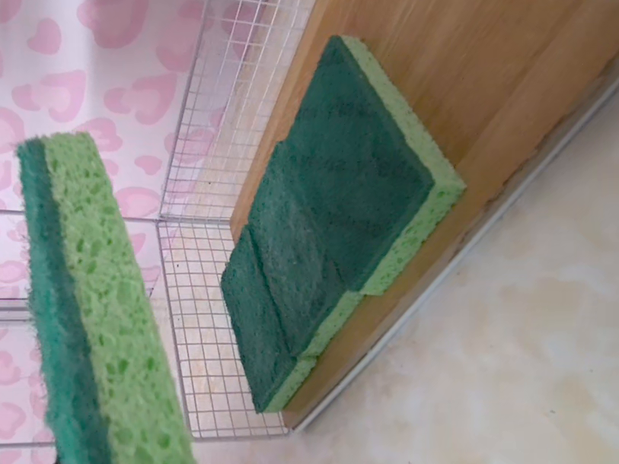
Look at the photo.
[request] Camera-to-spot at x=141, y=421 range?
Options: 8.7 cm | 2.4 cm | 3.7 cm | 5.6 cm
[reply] 8.7 cm
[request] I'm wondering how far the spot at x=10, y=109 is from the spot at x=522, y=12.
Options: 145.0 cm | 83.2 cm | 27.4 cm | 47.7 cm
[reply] 47.7 cm
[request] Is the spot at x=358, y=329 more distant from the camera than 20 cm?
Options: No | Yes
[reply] Yes
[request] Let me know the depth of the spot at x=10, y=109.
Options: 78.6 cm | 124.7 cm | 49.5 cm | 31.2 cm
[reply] 49.5 cm
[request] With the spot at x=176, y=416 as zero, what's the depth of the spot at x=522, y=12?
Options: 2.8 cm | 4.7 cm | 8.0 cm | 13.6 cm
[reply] 13.6 cm
